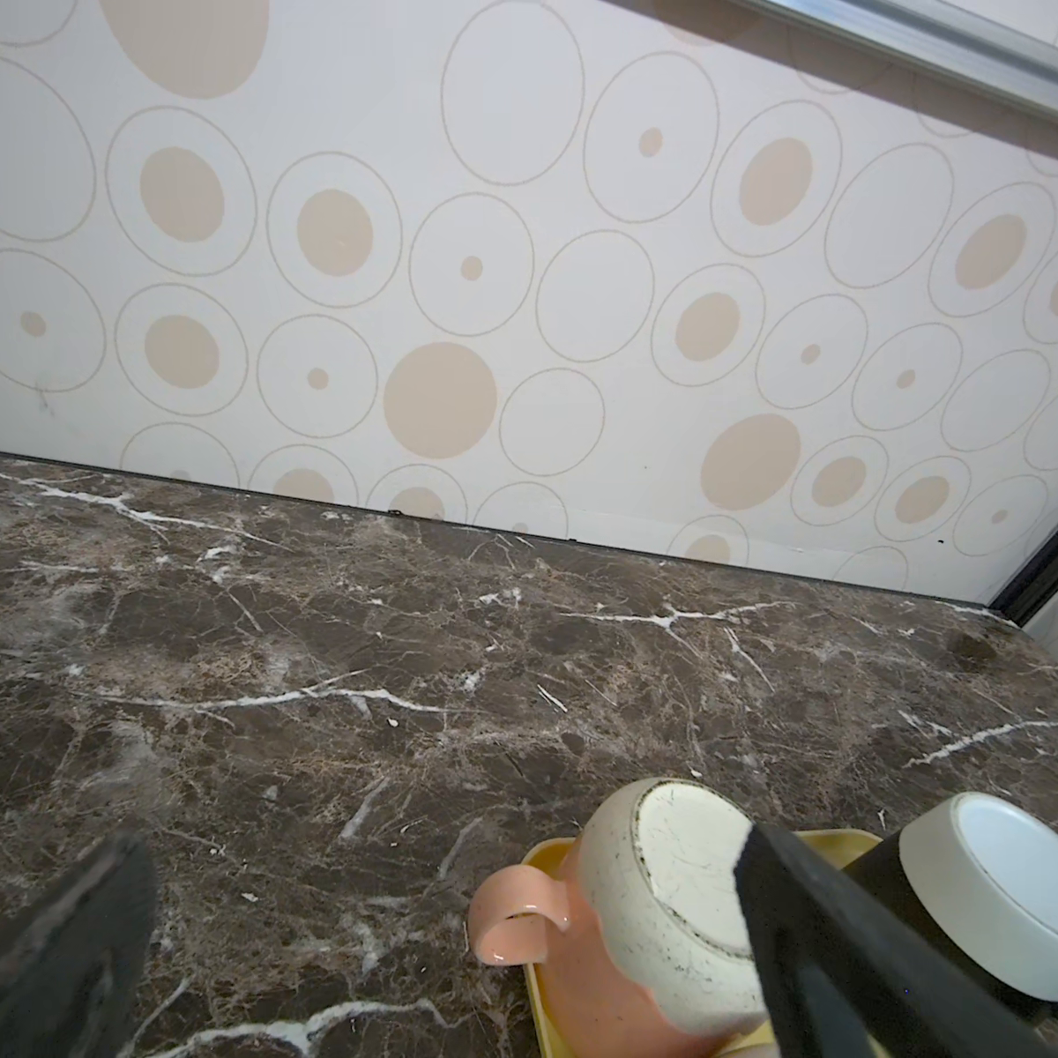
Input: Hey, how wide's the handle at (522, 897)? Round it. Tell me briefly.
Output: roughly 4cm
Input: depth from camera for the peach mug
Round it. Tell me briefly.
Output: About 21cm.
